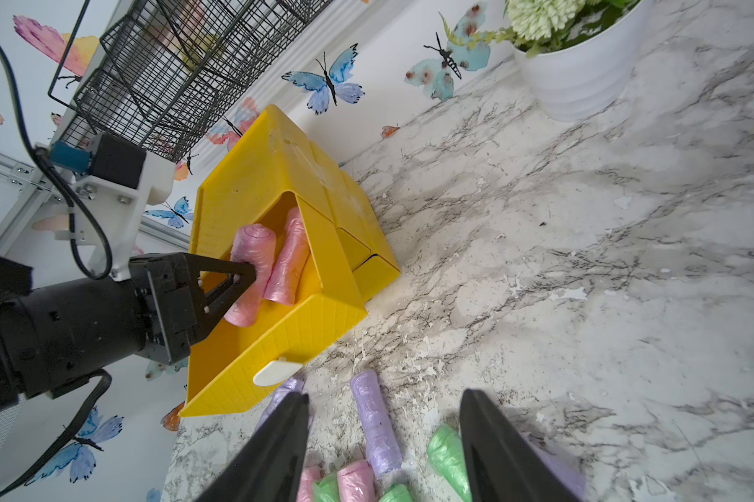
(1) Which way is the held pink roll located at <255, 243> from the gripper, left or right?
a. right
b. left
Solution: b.
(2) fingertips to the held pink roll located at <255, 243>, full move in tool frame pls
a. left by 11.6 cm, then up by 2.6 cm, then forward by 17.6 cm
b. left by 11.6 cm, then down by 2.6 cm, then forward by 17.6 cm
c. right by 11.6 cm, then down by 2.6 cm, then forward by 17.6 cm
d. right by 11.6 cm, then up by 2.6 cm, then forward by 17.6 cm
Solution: b.
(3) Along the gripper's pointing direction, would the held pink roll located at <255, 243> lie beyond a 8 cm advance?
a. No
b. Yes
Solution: b.
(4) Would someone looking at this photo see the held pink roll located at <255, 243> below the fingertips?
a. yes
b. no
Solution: b.
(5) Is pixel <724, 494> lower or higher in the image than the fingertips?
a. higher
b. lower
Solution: b.
